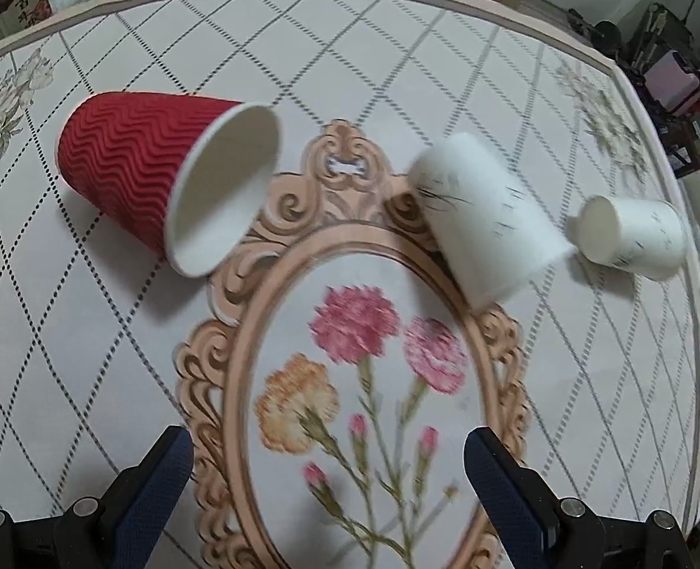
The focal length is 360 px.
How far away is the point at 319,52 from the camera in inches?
9.86

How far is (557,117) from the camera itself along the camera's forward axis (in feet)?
0.969

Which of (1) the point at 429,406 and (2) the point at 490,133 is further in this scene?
(2) the point at 490,133

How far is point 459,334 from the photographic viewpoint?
0.713ft

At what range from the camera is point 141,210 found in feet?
0.430

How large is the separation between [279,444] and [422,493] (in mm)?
93

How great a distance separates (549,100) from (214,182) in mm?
332

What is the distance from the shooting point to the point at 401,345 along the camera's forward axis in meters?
0.209

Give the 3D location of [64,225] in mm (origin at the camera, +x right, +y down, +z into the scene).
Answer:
(-184, -46, 183)

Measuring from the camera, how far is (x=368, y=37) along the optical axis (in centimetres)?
26.5

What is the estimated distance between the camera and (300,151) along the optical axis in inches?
8.85

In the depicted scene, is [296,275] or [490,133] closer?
[296,275]

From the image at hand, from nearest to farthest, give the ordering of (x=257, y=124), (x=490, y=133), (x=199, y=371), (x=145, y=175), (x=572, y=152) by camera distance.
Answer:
1. (x=145, y=175)
2. (x=257, y=124)
3. (x=199, y=371)
4. (x=490, y=133)
5. (x=572, y=152)

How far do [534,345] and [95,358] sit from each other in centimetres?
28.3

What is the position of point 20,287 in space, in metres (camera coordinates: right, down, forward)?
(-0.216, -0.007, 0.168)

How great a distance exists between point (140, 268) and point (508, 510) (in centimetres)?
21.1

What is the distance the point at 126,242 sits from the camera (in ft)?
0.623
